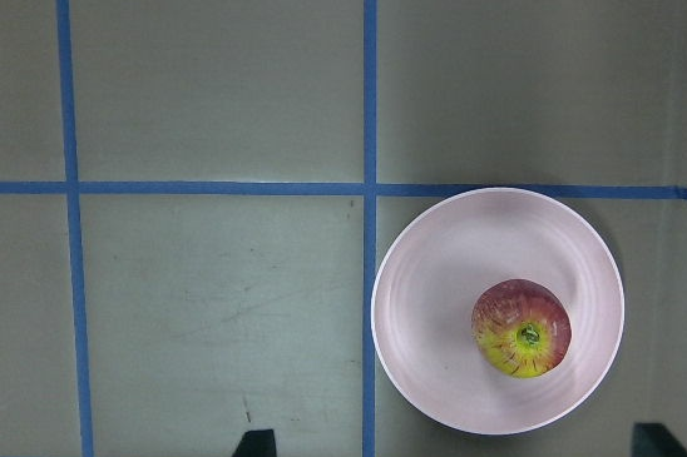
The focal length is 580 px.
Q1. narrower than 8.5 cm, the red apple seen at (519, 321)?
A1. Yes.

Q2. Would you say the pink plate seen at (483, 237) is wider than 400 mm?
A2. No.

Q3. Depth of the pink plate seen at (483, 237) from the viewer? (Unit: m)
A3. 0.470 m.

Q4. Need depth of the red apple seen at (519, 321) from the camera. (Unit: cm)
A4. 41.1 cm.

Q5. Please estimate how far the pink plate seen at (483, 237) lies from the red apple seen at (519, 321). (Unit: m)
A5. 0.085 m.

